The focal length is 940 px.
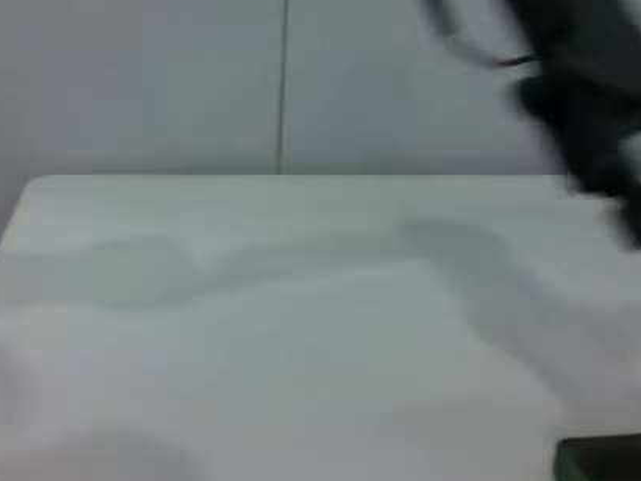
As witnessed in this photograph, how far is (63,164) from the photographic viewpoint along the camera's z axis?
825 mm

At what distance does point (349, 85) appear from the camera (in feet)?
2.785

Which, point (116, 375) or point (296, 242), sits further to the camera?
point (296, 242)

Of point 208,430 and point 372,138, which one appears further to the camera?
point 372,138

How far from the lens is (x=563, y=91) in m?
0.461

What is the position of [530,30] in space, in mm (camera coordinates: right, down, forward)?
(103, -103, 466)

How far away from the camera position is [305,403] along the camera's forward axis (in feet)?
1.624

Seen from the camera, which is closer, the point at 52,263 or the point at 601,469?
the point at 601,469

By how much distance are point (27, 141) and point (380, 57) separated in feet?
1.041

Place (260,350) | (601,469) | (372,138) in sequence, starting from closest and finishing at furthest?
(601,469), (260,350), (372,138)

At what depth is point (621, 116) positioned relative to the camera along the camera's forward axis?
1.475 ft

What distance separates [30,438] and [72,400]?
3.7 cm

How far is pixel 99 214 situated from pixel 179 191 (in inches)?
3.37

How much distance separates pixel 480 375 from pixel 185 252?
0.239 meters

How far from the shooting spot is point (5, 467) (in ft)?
1.396

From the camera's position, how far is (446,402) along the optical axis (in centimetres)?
50.6

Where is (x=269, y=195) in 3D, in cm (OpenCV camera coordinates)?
(-4.3, -3.8, 79.4)

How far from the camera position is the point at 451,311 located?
24.03 inches

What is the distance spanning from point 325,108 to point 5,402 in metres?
0.459

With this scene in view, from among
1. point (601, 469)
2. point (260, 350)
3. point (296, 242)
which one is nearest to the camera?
point (601, 469)

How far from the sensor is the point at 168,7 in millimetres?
785

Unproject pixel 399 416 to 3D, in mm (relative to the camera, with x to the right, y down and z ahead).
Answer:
(41, 91, 490)

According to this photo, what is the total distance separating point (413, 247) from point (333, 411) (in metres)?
0.243
